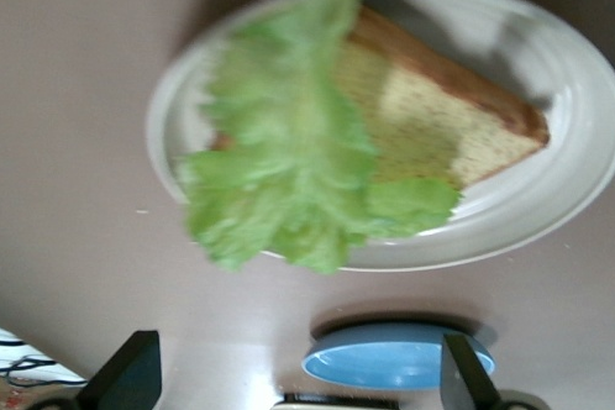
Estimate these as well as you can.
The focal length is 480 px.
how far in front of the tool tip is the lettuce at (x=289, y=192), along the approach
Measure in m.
0.040

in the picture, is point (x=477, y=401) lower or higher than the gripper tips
Lower.

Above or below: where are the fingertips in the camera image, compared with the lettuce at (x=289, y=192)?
Below.

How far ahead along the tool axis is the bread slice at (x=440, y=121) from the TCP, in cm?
3.0

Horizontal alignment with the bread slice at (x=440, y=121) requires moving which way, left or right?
right

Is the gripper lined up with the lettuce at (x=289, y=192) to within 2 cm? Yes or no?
No.

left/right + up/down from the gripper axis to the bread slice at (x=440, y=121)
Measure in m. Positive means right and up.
0.051, 0.075

